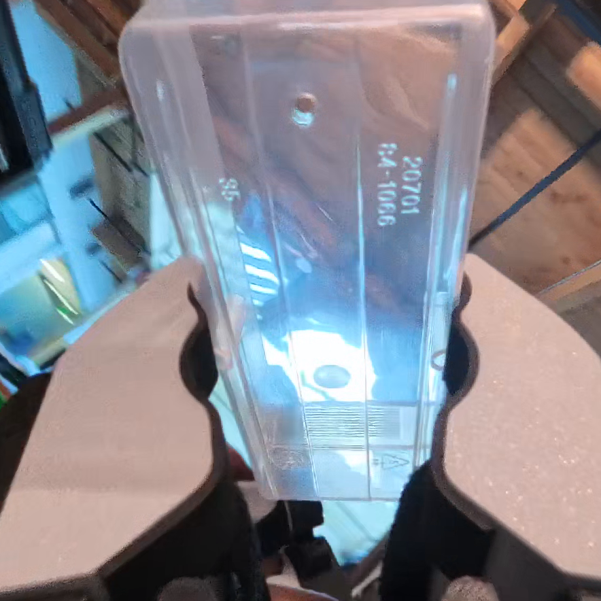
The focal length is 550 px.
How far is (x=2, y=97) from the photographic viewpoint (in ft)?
0.814

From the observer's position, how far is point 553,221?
10.571 feet

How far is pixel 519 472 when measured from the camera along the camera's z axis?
0.071 m

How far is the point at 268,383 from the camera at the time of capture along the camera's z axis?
126 mm

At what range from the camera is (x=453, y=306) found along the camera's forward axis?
106mm

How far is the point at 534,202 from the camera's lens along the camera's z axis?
323.8 centimetres

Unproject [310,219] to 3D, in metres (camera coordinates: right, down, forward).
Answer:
(0.002, -0.014, 0.095)

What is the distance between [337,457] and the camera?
144 mm

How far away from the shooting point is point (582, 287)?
3.014 metres

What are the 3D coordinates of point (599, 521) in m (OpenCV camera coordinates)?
(0.037, 0.027, 0.065)

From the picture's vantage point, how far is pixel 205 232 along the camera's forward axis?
0.322 ft
